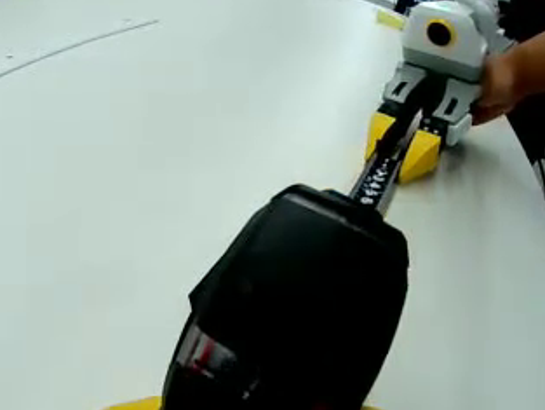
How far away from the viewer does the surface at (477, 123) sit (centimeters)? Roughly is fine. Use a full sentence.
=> Seen from the camera, the surface at (477, 123) lies at a depth of 36 cm.
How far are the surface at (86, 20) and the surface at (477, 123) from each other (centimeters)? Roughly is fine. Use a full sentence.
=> The distance separating the surface at (86, 20) and the surface at (477, 123) is roughly 55 cm.
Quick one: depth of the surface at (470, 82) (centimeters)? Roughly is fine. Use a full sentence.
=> The z-distance from the camera to the surface at (470, 82) is 29 cm.
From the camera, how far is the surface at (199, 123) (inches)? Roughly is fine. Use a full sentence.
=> In camera coordinates, the surface at (199, 123) has a depth of 11 in.
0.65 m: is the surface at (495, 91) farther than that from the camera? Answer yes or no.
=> No.
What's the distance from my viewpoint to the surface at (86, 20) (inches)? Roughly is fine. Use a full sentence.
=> Measured from the camera, the surface at (86, 20) is 18 in away.
